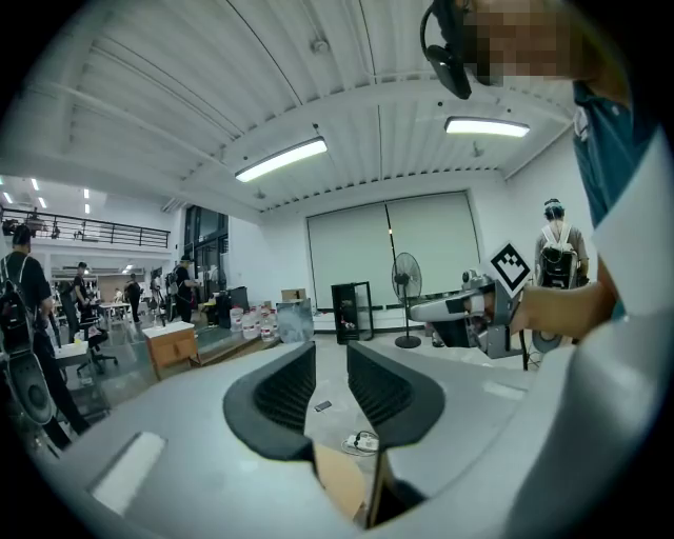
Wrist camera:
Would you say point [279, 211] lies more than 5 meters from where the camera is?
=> No
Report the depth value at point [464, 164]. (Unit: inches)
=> Close to 90.2 inches.
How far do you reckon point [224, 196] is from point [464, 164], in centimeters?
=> Best guess: 480.6 centimeters.
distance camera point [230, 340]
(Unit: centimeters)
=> Its depth is about 248.9 centimeters.
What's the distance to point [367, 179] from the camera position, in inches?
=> Maybe 113.8 inches.
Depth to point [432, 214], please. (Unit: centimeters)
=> It's roughly 297.7 centimeters from the lens.
